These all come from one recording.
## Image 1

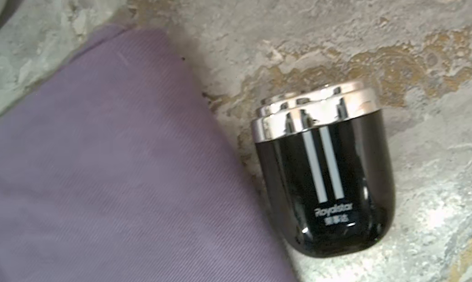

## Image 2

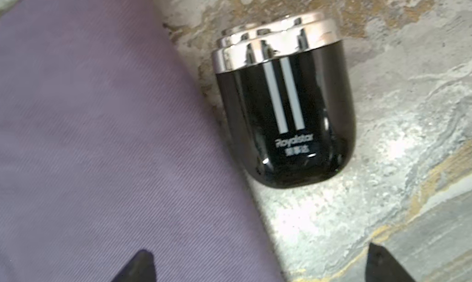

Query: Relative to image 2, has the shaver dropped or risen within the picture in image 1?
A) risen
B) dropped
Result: B)
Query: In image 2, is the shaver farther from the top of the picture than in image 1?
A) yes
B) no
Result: B)
